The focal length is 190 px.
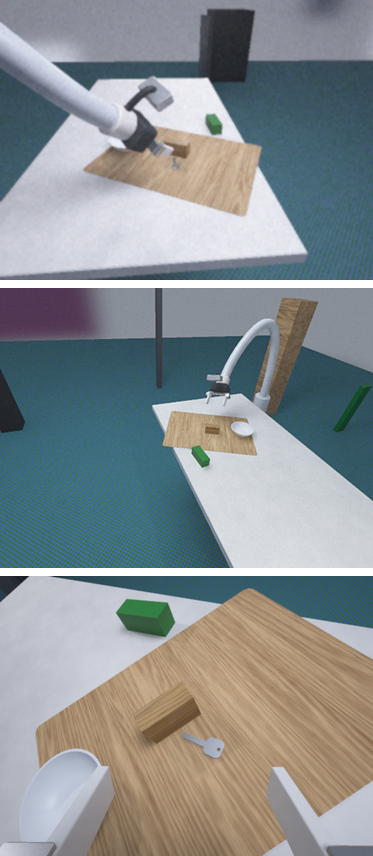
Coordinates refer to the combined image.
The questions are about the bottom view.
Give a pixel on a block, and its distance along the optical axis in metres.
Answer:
(166, 713), 0.194 metres

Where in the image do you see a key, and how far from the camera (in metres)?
(207, 745), 0.207 metres

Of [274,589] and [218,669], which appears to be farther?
[274,589]

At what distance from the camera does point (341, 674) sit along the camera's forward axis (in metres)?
0.204

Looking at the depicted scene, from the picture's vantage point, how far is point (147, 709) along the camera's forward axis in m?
0.203

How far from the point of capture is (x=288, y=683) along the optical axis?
0.215 metres

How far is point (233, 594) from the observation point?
1.387 m

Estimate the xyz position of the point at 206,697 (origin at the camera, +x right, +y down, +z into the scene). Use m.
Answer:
(0.025, -0.024, 0.237)

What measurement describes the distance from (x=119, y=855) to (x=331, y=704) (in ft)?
0.852

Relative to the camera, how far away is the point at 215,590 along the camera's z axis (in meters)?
1.461

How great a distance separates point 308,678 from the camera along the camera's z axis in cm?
21.2

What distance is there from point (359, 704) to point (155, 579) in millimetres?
2069

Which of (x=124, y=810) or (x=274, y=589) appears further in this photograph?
(x=274, y=589)

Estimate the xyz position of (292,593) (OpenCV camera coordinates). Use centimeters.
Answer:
(68.8, -79.3, 123.6)

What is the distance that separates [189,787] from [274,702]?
0.426 ft

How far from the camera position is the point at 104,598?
1.357 feet

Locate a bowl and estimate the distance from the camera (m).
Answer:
[54,792], 0.229 m

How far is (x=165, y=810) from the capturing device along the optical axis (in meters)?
0.194

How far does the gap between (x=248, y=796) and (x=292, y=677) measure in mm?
140

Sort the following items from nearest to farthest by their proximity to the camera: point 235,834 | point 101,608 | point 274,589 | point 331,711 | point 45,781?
point 235,834, point 331,711, point 45,781, point 101,608, point 274,589
